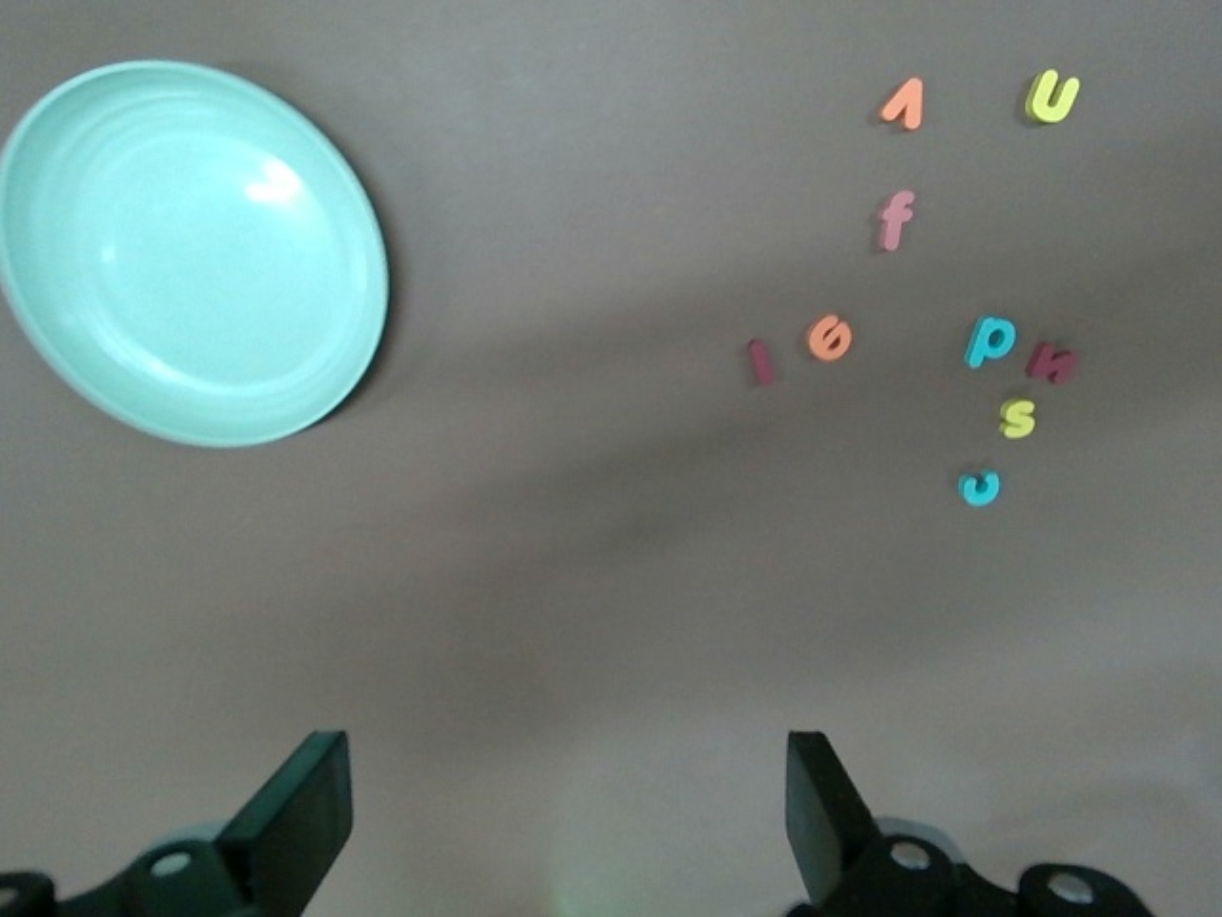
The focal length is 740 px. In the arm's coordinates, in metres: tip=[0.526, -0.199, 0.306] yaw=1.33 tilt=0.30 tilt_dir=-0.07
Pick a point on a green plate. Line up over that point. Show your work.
Green plate: at (193, 253)
Spot straight below the gripper: (570, 378)
Gap right in the image ≈ -0.206 m
Gap up in the image ≈ 0.081 m
Image right, in the arm's axes = (cos(yaw), sin(yaw)) = (cos(1.33), sin(1.33)) = (0.238, 0.971)
Image up, in the arm's axes = (-sin(yaw), cos(yaw)) = (-0.971, 0.238)
Move = gap right × image right + gap up × image up = -0.206 × (0.238, 0.971) + 0.081 × (-0.971, 0.238) = (-0.128, -0.181) m
Goal = tip + move = (0.526, -0.199) + (-0.128, -0.181) = (0.398, -0.380) m
Length of the move = √((-0.128)² + (-0.181)²) = 0.222 m
Already lined up (within 0.02 m)? 0.222 ≥ 0.02, so no
